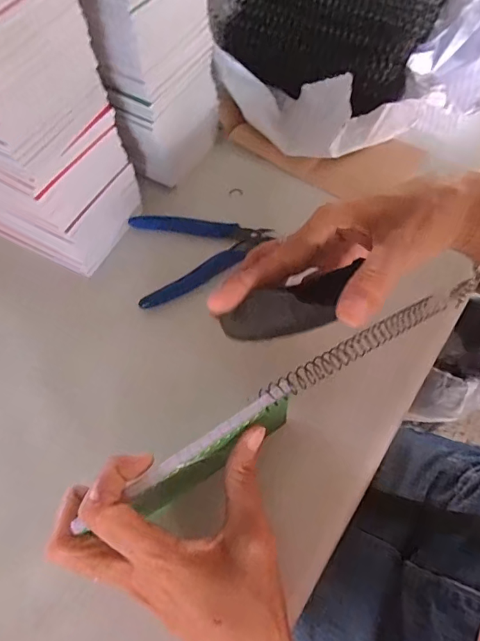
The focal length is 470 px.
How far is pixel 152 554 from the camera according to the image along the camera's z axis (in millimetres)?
228

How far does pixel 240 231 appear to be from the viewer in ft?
1.30

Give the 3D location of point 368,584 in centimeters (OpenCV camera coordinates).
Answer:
(11.6, 23.9, 42.6)

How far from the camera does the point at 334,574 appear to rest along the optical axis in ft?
1.44

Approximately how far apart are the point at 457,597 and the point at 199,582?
0.734 feet

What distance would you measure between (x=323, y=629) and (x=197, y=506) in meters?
0.22

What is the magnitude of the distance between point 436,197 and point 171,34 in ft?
0.71

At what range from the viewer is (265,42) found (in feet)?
1.32

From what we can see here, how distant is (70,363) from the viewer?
36.4 centimetres

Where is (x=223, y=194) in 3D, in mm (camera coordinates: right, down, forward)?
(-15, -117, 435)

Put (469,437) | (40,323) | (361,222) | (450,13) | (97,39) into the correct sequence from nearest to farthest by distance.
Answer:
(361,222), (97,39), (40,323), (450,13), (469,437)

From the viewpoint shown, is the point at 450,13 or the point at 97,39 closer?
the point at 97,39

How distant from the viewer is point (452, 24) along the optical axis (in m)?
0.41

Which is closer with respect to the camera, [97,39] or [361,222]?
[361,222]

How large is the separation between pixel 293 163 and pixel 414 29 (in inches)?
5.38

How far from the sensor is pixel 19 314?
14.99 inches

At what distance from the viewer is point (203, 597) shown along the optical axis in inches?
9.15

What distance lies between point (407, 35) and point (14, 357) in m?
0.40

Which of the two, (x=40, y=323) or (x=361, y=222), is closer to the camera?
(x=361, y=222)

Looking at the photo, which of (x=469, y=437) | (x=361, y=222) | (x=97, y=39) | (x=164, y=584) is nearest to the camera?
(x=164, y=584)

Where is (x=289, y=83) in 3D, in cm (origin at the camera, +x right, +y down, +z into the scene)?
(4.5, -21.4, 42.4)

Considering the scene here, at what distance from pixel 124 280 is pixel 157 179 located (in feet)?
0.33

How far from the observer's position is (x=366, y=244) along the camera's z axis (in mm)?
272
